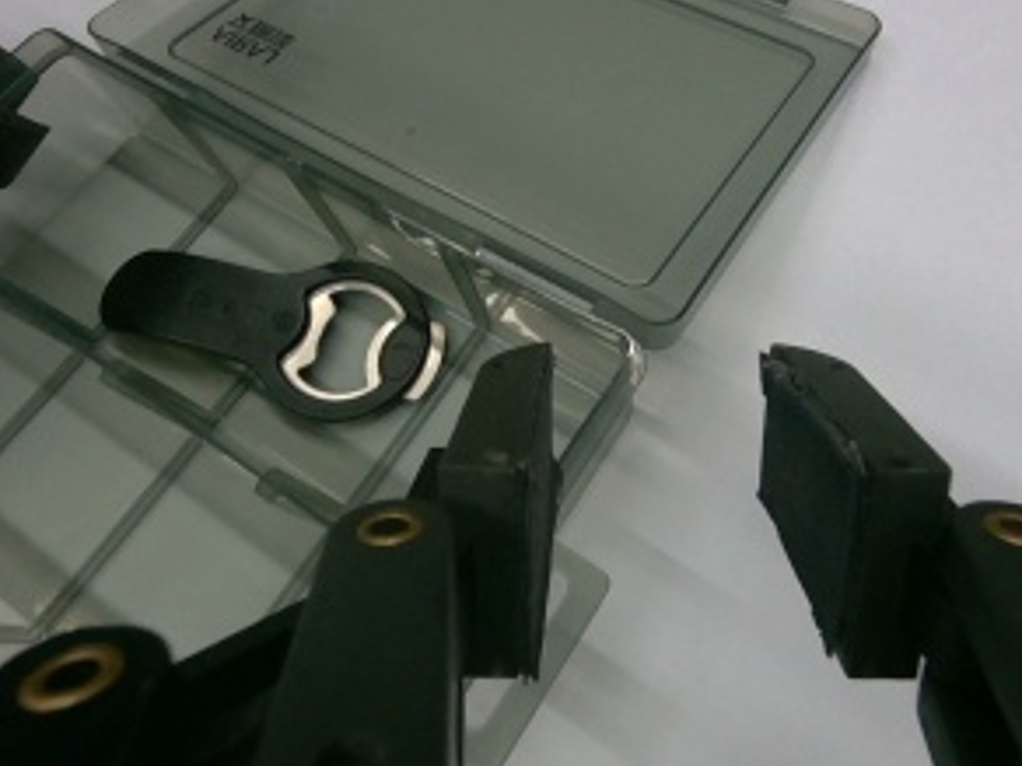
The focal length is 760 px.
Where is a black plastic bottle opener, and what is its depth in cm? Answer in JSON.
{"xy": [250, 316], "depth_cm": 20.1}
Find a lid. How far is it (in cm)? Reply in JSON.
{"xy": [565, 92], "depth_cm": 24.0}
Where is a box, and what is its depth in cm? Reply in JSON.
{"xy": [502, 117], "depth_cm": 23.8}
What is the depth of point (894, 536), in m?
0.075
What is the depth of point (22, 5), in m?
0.275
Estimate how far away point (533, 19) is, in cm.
25.3
